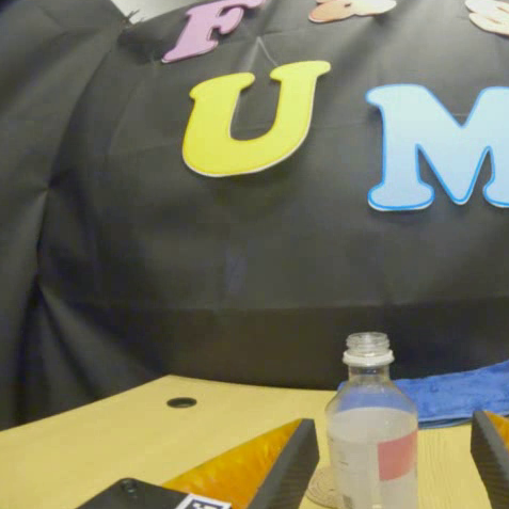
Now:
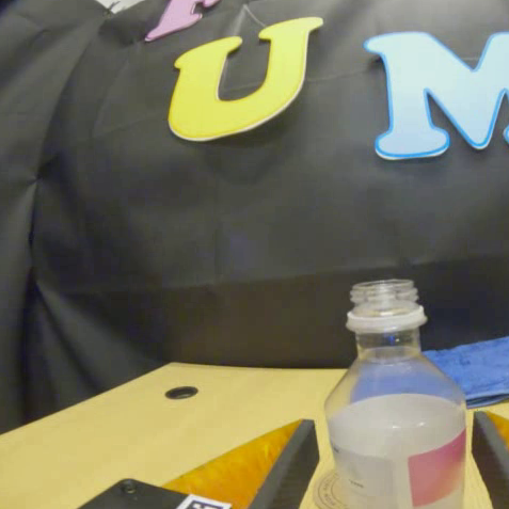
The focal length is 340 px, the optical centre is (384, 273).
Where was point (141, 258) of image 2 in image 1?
[148, 278]
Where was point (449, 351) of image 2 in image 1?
[422, 380]
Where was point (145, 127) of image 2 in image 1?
[159, 154]
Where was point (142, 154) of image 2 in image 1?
[154, 179]
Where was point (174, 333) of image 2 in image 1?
[175, 349]
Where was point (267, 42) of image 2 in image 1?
[277, 83]
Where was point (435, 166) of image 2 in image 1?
[421, 218]
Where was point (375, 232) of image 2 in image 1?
[363, 273]
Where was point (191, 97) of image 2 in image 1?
[204, 131]
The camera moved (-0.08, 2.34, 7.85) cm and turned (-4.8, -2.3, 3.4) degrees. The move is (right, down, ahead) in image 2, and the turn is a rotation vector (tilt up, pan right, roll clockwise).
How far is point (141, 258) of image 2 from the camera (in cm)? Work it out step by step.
Match in image 1: (148, 278)
Lens distortion: too large to triangulate
Depth ~ 56.7 cm
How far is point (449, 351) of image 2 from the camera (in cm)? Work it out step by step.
Match in image 1: (422, 380)
Lens distortion: too large to triangulate
Depth ~ 52.3 cm
